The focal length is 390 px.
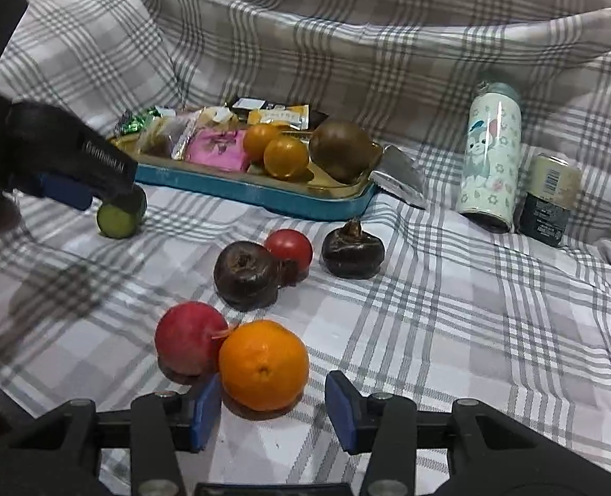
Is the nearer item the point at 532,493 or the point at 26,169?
the point at 532,493

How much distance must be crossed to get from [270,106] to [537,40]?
1.169 ft

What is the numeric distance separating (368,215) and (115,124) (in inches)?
13.78

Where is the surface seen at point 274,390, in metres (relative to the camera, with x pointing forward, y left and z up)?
(0.161, 0.013, -0.062)

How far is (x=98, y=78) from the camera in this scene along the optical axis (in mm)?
438

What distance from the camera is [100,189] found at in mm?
200

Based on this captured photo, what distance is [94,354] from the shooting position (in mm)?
186

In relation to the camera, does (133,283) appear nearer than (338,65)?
Yes

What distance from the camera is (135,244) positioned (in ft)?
0.912

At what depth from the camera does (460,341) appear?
0.753 feet

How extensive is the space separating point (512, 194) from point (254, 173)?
26.6cm

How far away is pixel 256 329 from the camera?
0.565 ft

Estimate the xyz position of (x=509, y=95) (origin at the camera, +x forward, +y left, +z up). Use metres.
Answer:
(0.391, -0.241, 0.183)

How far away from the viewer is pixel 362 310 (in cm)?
24.6

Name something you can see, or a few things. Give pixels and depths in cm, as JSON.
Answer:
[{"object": "red fruit", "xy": [187, 340], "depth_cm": 17.5}, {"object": "tangerine", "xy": [264, 363], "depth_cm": 16.0}]

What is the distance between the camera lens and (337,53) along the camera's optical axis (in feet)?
1.491

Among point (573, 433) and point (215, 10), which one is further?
point (215, 10)

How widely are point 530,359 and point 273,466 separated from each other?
0.589 ft
